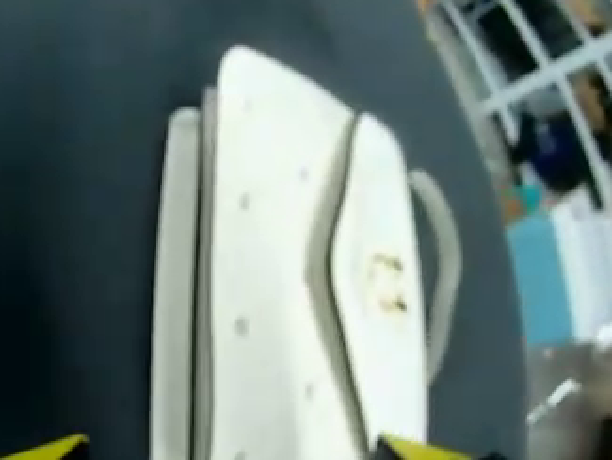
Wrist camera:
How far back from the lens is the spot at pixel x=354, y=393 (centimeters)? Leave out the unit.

15.3

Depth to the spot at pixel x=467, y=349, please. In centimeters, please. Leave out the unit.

31.9

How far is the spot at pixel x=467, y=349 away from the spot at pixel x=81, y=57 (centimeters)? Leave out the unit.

35.6

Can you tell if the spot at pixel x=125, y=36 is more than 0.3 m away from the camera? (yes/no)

No

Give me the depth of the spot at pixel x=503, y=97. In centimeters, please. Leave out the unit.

268.4

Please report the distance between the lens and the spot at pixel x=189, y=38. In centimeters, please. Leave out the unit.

23.8

